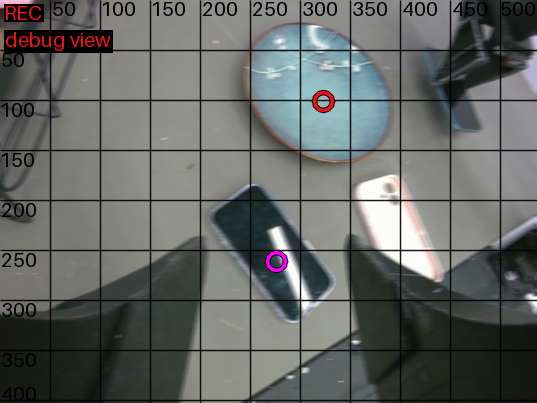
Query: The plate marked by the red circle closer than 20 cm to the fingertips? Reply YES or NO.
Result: NO.
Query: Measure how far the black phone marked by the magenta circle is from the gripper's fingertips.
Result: About 21.0 cm.
